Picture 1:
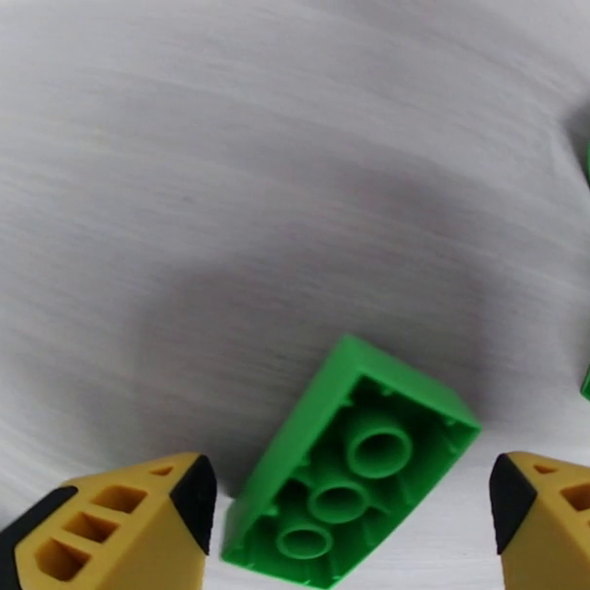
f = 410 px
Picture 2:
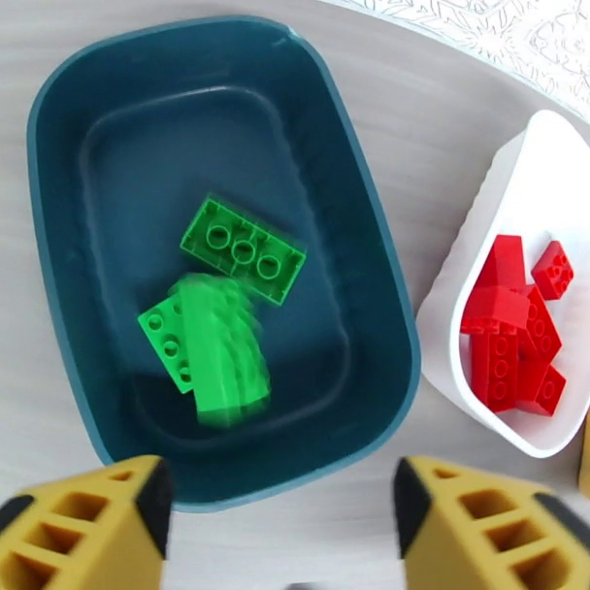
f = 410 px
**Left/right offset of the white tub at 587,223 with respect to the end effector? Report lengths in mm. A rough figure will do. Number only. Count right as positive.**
281

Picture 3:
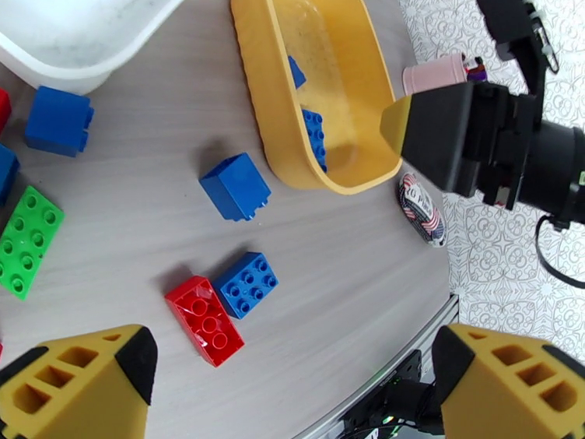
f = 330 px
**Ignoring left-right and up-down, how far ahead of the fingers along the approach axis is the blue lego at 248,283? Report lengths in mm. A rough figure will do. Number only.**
126

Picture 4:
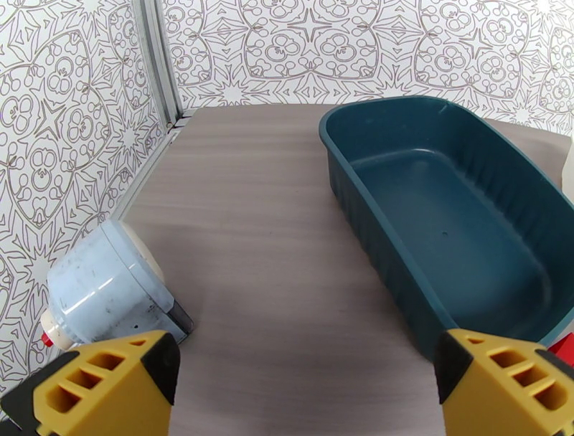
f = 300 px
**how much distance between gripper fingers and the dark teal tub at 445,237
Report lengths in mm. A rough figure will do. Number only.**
185

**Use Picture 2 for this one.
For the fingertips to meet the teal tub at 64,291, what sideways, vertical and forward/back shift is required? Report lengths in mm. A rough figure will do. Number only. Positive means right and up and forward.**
[-96, 4, 93]

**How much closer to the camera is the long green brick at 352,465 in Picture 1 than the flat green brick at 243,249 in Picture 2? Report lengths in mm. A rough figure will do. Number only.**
142

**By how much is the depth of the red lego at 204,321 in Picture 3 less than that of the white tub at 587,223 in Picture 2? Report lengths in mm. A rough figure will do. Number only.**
55

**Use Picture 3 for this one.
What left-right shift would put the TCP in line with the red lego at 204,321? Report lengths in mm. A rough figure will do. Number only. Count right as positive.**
-58

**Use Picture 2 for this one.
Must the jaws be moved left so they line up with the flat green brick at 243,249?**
Yes.

